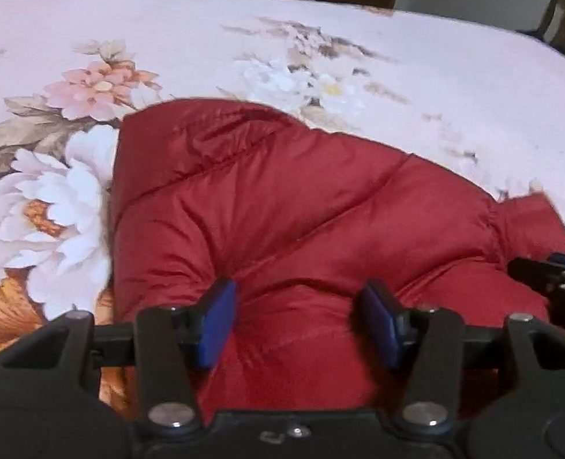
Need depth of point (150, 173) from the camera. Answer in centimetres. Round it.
The camera is 17 centimetres from point (150, 173).
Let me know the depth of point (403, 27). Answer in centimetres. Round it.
57 centimetres from the camera.
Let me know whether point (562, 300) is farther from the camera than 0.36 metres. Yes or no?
No
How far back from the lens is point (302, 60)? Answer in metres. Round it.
Point (302, 60) sits about 0.41 metres away.
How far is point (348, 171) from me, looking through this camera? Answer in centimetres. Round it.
Its depth is about 17 centimetres.
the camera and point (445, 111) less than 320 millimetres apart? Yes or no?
No
